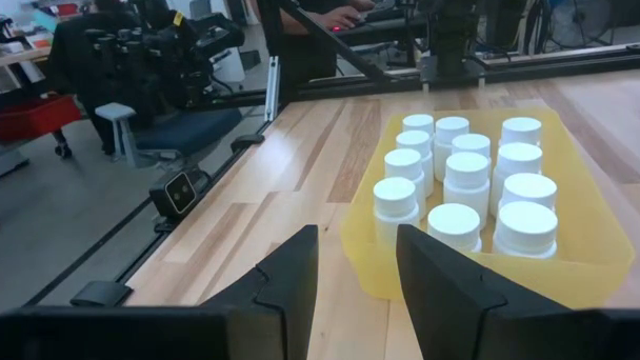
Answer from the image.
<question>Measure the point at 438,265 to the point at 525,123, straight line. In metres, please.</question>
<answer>0.338</answer>
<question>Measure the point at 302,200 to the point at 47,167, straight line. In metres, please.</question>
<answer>3.723</answer>
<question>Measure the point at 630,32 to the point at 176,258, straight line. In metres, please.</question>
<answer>4.684</answer>
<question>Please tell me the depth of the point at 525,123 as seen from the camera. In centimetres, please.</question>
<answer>34.7</answer>
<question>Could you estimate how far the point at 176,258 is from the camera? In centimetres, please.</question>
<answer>37.9</answer>
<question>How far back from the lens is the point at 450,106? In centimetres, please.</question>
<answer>60.8</answer>
